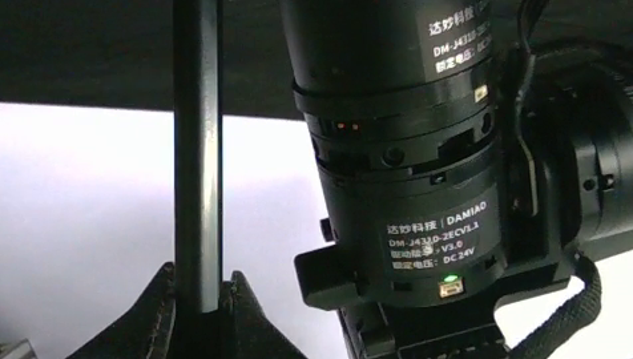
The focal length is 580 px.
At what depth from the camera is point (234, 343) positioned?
91mm

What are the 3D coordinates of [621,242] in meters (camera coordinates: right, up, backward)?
(0.097, -0.021, -0.199)

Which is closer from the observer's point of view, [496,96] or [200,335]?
[200,335]

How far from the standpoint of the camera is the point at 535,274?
0.658ft

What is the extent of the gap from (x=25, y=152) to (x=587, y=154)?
1.821ft

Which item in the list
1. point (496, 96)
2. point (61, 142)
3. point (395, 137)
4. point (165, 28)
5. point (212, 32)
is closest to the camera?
point (212, 32)

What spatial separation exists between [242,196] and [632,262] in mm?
424

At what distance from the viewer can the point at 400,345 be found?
0.667 ft

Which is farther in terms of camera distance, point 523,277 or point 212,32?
point 523,277

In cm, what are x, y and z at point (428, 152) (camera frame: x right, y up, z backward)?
(3.0, 0.7, -16.3)

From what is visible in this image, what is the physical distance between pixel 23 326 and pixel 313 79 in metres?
0.571

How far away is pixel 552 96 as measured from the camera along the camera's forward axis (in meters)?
0.191

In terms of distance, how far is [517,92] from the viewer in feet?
0.605

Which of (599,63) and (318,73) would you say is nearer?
(318,73)

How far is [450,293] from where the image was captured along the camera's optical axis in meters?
0.184

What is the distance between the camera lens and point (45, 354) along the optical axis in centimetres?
59.8

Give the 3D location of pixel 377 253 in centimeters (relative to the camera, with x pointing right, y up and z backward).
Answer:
(1.8, -2.3, -18.1)

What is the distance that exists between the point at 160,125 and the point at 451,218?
452mm

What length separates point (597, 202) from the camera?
7.17 inches

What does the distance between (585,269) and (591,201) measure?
40 mm

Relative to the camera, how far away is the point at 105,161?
0.577 m

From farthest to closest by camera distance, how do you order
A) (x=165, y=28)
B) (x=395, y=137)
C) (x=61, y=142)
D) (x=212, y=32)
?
(x=61, y=142) > (x=165, y=28) > (x=395, y=137) > (x=212, y=32)

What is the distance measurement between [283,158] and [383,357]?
0.381 m
